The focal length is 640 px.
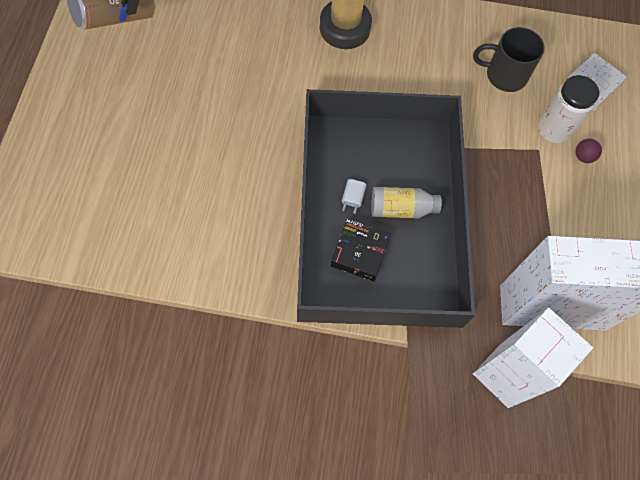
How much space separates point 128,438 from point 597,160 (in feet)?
3.989

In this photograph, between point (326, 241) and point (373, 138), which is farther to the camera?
point (373, 138)

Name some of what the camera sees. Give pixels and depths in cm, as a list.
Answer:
- jar [568, 108]: 104.1 cm
- box [575, 283]: 80.9 cm

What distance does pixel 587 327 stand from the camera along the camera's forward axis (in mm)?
997

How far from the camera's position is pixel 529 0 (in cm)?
210.5

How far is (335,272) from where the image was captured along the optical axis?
1.028 meters

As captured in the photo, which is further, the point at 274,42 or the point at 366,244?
the point at 274,42

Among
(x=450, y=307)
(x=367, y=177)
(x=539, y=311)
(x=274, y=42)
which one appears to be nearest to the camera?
(x=539, y=311)

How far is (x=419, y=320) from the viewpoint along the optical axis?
3.181 ft

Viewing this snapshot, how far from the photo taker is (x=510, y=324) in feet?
3.286

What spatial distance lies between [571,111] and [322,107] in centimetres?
41.1

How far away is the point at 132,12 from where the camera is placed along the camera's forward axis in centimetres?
96.0

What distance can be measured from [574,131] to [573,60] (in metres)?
0.184

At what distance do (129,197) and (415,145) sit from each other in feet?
1.631

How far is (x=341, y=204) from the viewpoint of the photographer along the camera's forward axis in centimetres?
107.3

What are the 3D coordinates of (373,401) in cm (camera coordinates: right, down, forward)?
(13.4, 40.5, 160.6)

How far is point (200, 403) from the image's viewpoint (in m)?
1.590

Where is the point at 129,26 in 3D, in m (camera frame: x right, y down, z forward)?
(-0.357, -0.400, 1.200)
